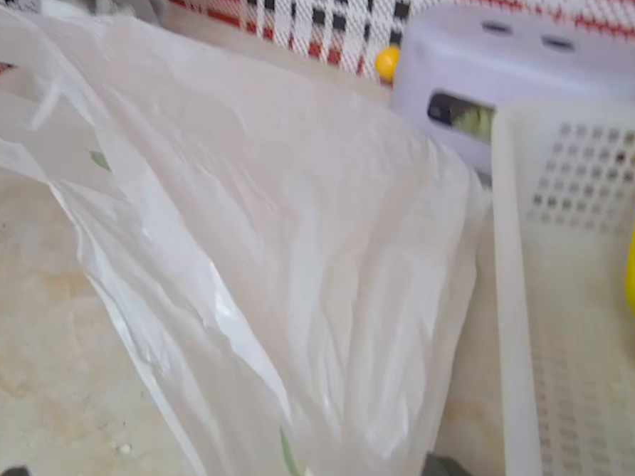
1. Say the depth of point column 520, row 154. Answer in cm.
40.6 centimetres
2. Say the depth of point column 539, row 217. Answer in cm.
44.0 centimetres
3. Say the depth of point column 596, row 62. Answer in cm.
42.3 centimetres
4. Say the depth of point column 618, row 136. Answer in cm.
40.4 centimetres
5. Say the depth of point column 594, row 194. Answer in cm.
42.6 centimetres
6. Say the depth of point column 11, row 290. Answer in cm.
36.8 centimetres
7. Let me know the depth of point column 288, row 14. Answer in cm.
66.1 centimetres
